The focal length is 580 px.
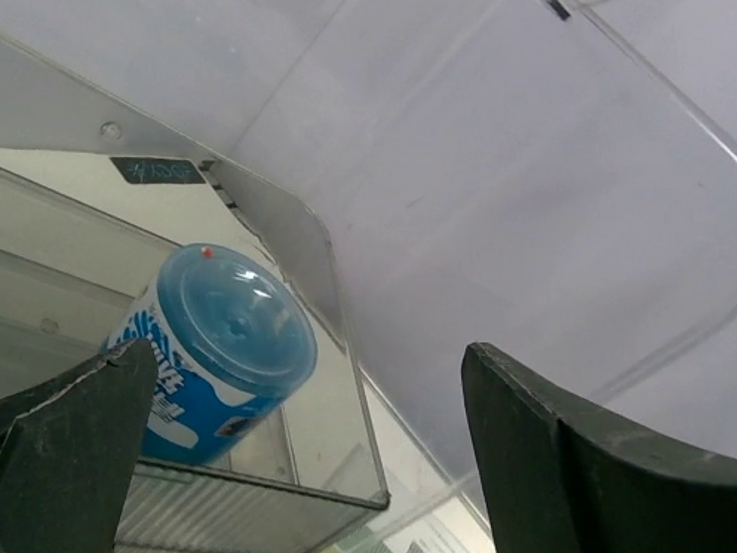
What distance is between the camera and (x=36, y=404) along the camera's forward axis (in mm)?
94

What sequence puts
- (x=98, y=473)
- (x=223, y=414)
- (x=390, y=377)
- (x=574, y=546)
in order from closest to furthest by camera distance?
(x=574, y=546) < (x=98, y=473) < (x=223, y=414) < (x=390, y=377)

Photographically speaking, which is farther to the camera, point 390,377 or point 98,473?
point 390,377

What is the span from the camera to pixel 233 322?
192 mm

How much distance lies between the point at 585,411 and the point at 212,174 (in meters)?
0.638

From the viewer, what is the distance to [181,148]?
0.606 m

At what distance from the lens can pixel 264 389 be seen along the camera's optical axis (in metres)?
0.187

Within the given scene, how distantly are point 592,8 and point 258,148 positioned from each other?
361 millimetres

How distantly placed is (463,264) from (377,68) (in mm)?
216

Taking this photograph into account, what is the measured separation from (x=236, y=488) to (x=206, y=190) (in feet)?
1.511

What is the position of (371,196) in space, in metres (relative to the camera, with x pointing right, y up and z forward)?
(0.002, 0.084, 0.616)

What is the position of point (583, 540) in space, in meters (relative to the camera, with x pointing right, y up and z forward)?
(0.030, -0.037, 0.082)

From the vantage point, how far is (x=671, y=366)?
20.70 inches

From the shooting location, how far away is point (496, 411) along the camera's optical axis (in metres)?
0.122

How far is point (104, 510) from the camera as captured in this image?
0.114 meters

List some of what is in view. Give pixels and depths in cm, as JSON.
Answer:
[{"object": "blue tub", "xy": [218, 349], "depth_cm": 18.2}]

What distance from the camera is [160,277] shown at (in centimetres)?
18.7

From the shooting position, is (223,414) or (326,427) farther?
(326,427)
